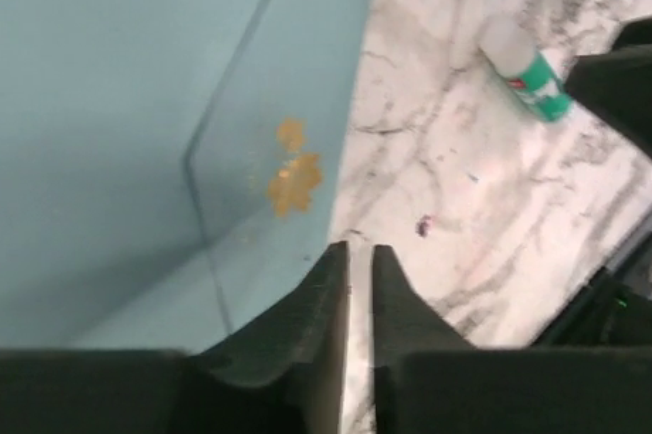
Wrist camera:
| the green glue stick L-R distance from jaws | right 6 cm |
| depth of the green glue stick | 23 cm |
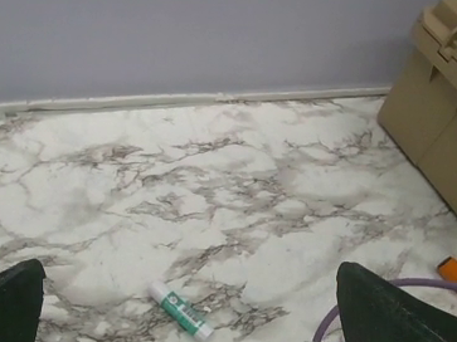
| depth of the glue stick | 51 cm |
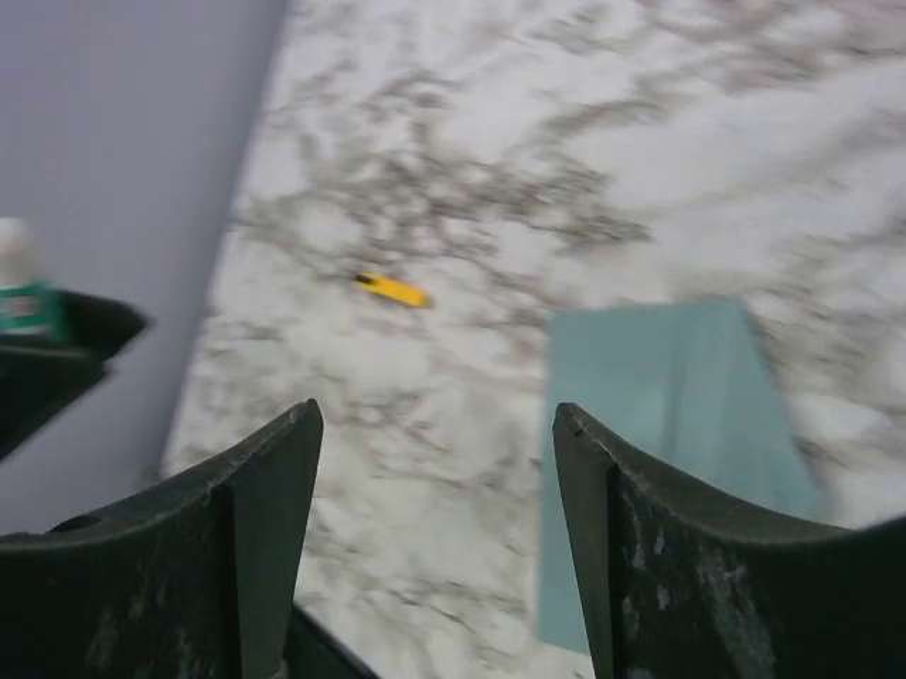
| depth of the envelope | 34 cm |
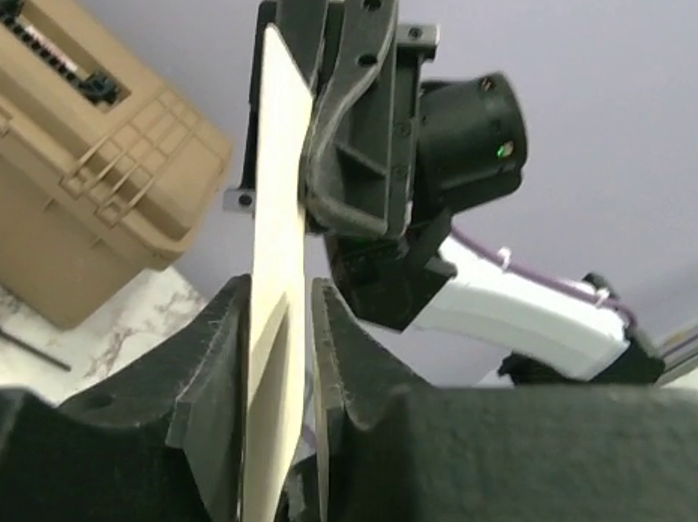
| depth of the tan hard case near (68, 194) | 52 cm |
